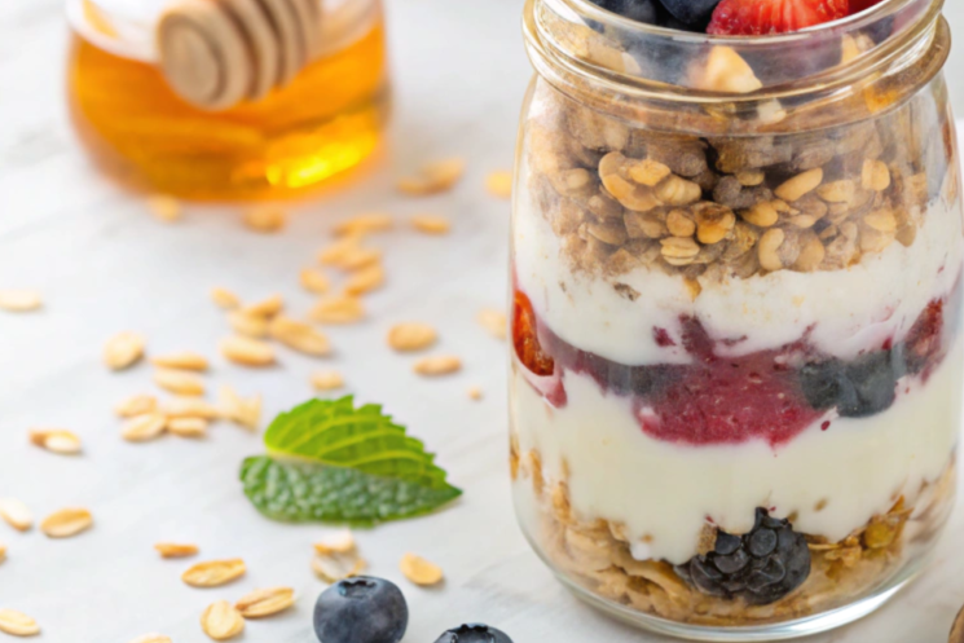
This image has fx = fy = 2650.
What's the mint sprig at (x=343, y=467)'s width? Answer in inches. 0.9
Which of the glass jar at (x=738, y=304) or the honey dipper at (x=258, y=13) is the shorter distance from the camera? glass jar
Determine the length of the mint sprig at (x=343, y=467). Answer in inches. 1.6
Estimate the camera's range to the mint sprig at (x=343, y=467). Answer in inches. 19.2
